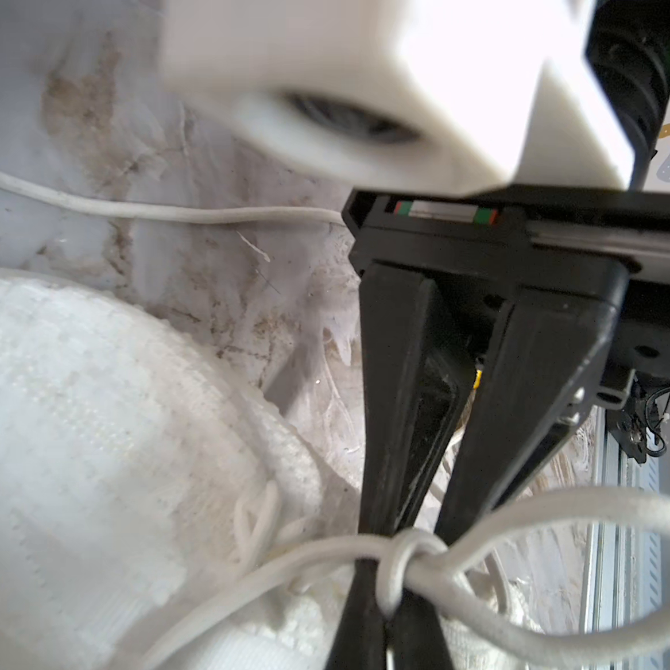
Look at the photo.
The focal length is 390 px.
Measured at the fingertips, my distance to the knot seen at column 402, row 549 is 2.0 cm.
